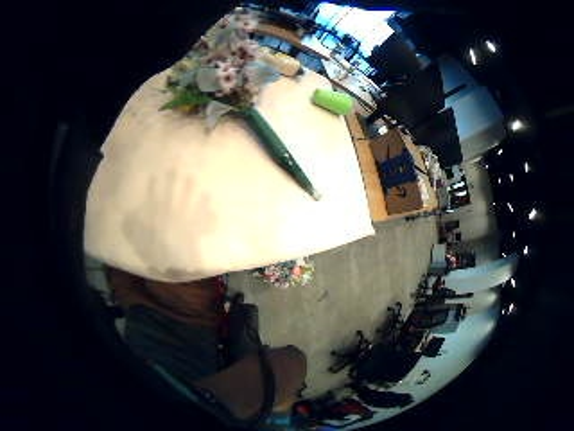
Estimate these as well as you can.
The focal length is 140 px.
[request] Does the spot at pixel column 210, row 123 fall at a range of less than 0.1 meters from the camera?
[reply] no
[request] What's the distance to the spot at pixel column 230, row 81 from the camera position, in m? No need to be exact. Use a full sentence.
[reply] From where the picture was taken, the spot at pixel column 230, row 81 is about 0.18 meters away.
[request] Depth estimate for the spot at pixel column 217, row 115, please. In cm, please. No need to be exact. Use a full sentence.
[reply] The estimated depth of the spot at pixel column 217, row 115 from the camera is 23 centimeters.
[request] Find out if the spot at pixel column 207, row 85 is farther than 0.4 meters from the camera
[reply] no
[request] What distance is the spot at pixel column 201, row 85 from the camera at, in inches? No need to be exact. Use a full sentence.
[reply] The distance from the camera to the spot at pixel column 201, row 85 is 7 inches.
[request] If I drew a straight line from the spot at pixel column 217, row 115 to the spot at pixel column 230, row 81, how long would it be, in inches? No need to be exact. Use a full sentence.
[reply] The segment joining the spot at pixel column 217, row 115 and the spot at pixel column 230, row 81 has a length of 3 inches.
